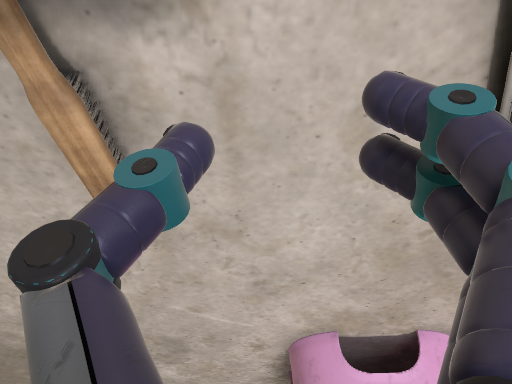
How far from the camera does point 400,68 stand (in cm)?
27.4

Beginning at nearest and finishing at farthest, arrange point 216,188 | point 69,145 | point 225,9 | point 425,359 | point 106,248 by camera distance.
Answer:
1. point 106,248
2. point 225,9
3. point 69,145
4. point 216,188
5. point 425,359

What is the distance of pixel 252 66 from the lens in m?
0.273

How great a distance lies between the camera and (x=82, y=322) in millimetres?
68

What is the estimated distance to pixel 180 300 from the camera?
548 millimetres

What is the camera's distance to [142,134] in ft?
1.050

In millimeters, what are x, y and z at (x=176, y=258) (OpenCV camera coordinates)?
(-89, 75, 464)

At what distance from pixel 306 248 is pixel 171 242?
14.5cm

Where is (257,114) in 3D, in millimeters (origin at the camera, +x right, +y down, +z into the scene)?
(1, -57, 304)

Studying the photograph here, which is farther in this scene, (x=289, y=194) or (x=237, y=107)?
(x=289, y=194)

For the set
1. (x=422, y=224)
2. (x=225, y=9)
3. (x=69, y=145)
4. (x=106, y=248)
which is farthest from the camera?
(x=422, y=224)

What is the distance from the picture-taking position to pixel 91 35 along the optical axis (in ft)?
0.842

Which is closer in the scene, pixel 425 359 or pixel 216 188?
pixel 216 188

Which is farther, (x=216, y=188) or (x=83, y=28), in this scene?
(x=216, y=188)

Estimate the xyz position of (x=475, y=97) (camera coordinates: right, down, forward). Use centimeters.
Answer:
(4.7, -2.0, 8.8)

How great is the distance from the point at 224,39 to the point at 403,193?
0.187 m

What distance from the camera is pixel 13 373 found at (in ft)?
2.639

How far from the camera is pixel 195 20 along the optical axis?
0.249m

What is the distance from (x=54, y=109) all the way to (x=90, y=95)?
41mm

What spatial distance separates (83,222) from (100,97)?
0.231 m

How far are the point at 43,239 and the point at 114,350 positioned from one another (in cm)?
3.2

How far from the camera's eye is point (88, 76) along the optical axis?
0.280 metres

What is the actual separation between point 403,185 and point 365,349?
0.655m
